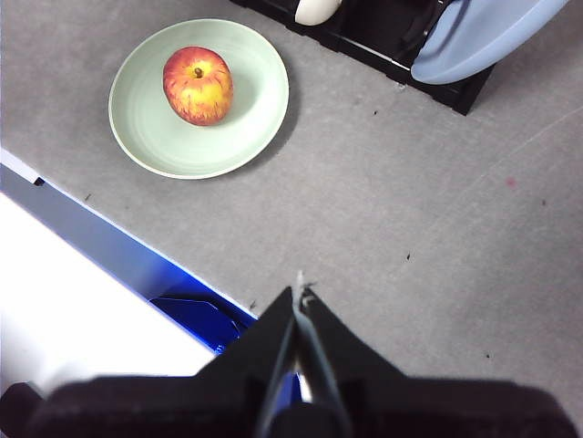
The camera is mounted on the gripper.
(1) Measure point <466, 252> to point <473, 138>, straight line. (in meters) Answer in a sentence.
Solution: Taking depth into account, point <466, 252> and point <473, 138> are 0.126 m apart.
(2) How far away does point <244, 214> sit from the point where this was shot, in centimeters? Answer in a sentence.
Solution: Point <244, 214> is at a depth of 43.4 cm.
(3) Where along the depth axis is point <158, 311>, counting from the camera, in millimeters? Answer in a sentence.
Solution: The camera is separated from point <158, 311> by 408 mm.
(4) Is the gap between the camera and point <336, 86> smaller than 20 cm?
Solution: no
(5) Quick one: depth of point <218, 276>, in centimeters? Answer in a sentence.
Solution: In camera coordinates, point <218, 276> has a depth of 41.6 cm.
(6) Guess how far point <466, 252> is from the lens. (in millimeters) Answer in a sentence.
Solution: The z-distance from the camera to point <466, 252> is 408 mm.
